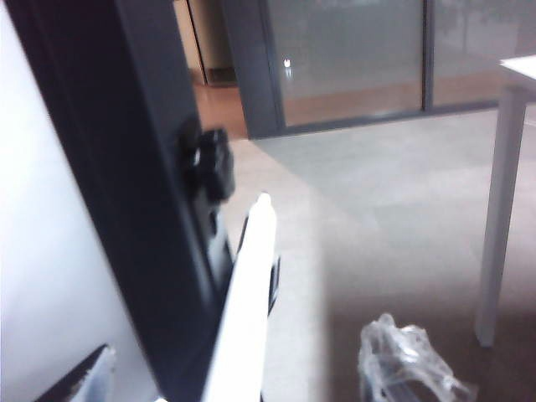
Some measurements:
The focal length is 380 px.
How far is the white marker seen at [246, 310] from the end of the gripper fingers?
About 28 millimetres.

